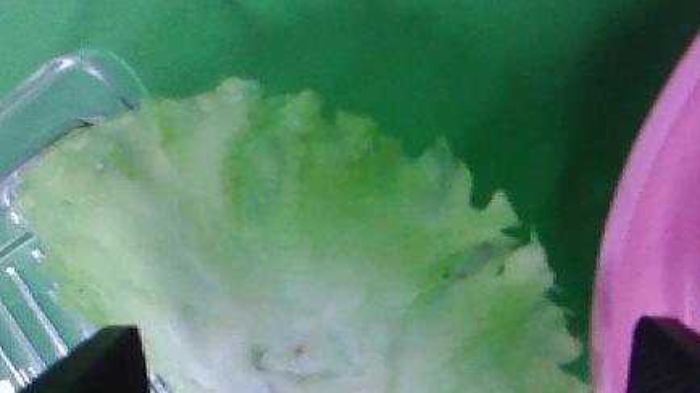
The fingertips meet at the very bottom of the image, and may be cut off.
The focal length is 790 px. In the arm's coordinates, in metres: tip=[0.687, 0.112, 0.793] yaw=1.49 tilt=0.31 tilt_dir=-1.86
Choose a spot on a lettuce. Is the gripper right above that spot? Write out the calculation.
Lettuce: pixel (341, 348)
Spot straight below the gripper: (399, 349)
Gap right in the image ~ -0.010 m
Gap up in the image ~ -0.001 m
Image right, in the arm's axes = (cos(yaw), sin(yaw)) = (cos(1.49), sin(1.49)) = (0.081, 0.997)
Image up, in the arm's axes = (-sin(yaw), cos(yaw)) = (-0.997, 0.081)
Move = gap right * image right + gap up * image up = -0.010 * (0.081, 0.997) + (-0.001) * (-0.997, 0.081) = (0.000, -0.010) m
Target = tip + move = (0.687, 0.112) + (0.000, -0.010) = (0.687, 0.102) m
Length of the move = sqrt(0.000**2 + (-0.010)**2) = 0.010 m
Lined up (within 0.02 m)? 0.010 < 0.02, so yes
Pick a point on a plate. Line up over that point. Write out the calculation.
Plate: pixel (684, 221)
Spot straight below the gripper: (399, 349)
Gap right in the image ~ 0.043 m
Gap up in the image ~ 0.018 m
Image right, in the arm's axes = (cos(yaw), sin(yaw)) = (cos(1.49), sin(1.49)) = (0.081, 0.997)
Image up, in the arm's axes = (-sin(yaw), cos(yaw)) = (-0.997, 0.081)
Move = gap right * image right + gap up * image up = 0.043 * (0.081, 0.997) + 0.018 * (-0.997, 0.081) = (-0.014, 0.044) m
Target = tip + move = (0.687, 0.112) + (-0.014, 0.044) = (0.673, 0.156) m
Length of the move = sqrt((-0.014)**2 + 0.044**2) = 0.046 m
Lined up before moving (within 0.02 m)? 0.046 >= 0.02, so no
